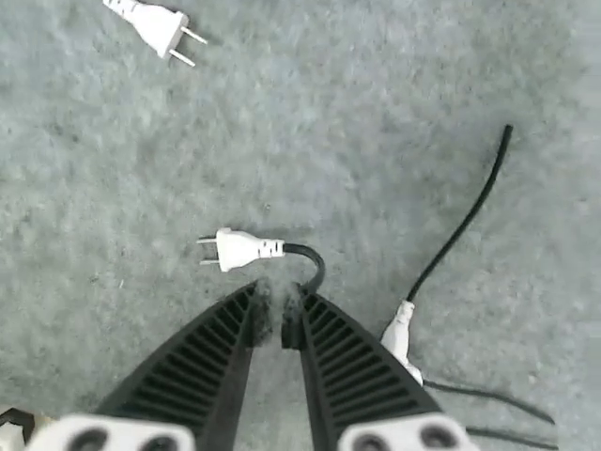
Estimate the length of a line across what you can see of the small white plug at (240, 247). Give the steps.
Physical size: about 2.1 cm
Edge pixels: (236, 231), (246, 264)
Apparent size = sqrt((246 - 236)^2 + (264 - 231)^2) = 34 px
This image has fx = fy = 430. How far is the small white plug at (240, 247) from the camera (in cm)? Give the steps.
Distance from the camera = focal length * physical size / apparent size = 430 * 2.1 / 34 = 26.6 cm
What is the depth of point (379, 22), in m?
0.246
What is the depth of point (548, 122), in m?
0.277
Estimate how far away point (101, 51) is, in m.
0.226
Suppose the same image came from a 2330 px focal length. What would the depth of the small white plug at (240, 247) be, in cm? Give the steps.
Distance from the camera = focal length * physical size / apparent size = 2330 * 2.1 / 34 = 143.9 cm
